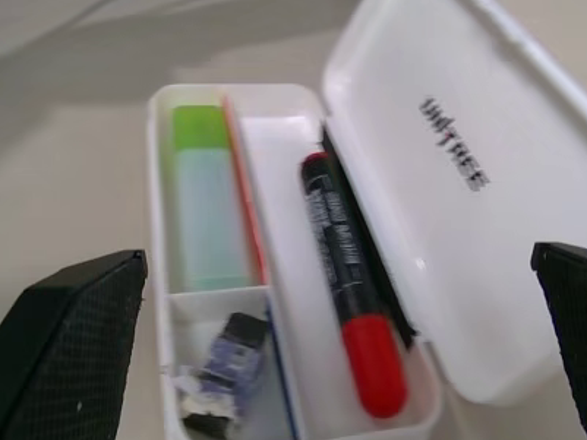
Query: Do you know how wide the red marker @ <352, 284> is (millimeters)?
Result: Approx. 15 millimeters.
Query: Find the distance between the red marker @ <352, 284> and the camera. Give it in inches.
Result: Approx. 8.1 inches.
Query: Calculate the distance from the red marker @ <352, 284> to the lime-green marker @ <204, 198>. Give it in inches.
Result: Approx. 2.8 inches.
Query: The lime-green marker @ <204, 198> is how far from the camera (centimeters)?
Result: Approx. 23.6 centimeters.
